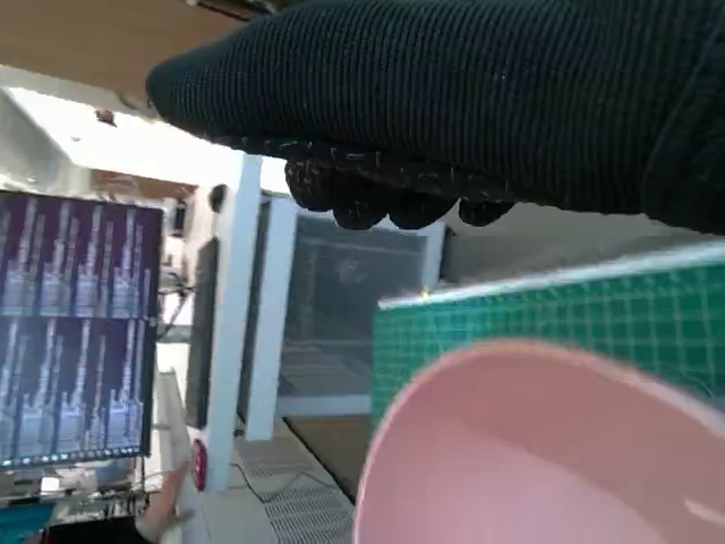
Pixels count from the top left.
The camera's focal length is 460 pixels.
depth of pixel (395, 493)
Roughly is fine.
0.18 m
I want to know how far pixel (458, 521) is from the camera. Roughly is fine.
0.18 m
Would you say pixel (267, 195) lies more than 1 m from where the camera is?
no
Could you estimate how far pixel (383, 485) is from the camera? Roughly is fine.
0.18 m
